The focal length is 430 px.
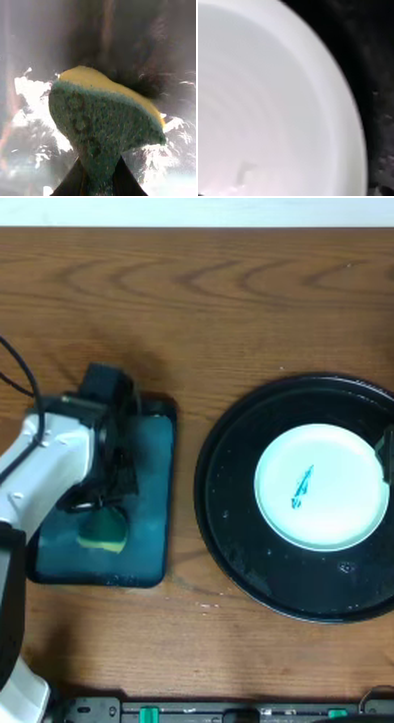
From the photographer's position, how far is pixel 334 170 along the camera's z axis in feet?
0.67

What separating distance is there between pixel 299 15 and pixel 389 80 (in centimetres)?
5.3

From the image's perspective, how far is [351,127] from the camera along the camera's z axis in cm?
19.9

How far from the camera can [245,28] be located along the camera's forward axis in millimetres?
207

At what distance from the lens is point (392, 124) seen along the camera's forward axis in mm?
202

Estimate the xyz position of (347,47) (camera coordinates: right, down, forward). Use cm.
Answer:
(2.4, -2.4, 20.2)

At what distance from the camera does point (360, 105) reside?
0.667 feet

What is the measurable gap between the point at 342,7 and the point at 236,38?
5.4cm

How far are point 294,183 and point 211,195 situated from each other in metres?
0.04

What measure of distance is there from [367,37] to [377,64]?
1.4 cm

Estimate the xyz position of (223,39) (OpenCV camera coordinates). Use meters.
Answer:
(-0.036, -0.029, 0.210)

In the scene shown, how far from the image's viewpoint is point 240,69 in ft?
0.69

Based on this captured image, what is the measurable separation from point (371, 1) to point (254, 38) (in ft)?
0.19

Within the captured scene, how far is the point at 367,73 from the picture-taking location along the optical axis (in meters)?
0.20

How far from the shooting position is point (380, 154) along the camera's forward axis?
0.668ft

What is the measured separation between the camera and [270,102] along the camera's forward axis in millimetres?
207

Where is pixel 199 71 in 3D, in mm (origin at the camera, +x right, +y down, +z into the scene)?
(-49, -14, 214)

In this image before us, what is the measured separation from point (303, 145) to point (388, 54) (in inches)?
2.32
